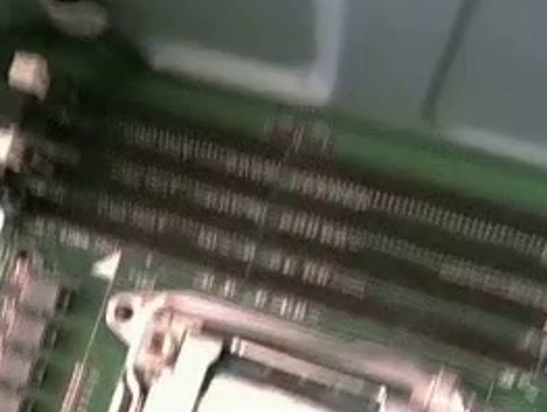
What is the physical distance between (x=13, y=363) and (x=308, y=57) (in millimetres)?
103

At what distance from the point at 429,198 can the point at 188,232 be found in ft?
0.20

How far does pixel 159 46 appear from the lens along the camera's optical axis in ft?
0.72

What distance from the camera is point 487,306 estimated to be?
0.20 meters

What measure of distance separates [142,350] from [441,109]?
0.09 meters

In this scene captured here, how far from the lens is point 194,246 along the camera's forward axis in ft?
0.70

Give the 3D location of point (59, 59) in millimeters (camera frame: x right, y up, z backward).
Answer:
(-59, 40, -227)

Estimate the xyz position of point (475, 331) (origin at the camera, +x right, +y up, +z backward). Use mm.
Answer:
(47, -30, -204)

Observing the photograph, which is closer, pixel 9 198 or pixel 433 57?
pixel 433 57

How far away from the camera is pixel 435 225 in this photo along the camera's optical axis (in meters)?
0.21

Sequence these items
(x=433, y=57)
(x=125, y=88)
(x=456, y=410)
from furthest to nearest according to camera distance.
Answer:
(x=125, y=88), (x=456, y=410), (x=433, y=57)

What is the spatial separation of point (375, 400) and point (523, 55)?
8.3 centimetres

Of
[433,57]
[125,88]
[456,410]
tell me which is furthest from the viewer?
[125,88]

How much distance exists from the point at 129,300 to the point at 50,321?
21mm

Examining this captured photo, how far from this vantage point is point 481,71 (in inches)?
6.79

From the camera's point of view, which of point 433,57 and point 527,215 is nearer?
point 433,57

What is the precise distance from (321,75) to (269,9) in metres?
0.03

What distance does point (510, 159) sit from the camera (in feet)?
0.69

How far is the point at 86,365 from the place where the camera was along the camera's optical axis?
0.681 feet

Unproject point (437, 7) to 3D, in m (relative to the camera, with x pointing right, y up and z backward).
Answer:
(0.027, 0.033, -0.153)

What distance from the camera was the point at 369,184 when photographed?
213 millimetres

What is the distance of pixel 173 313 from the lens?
207mm
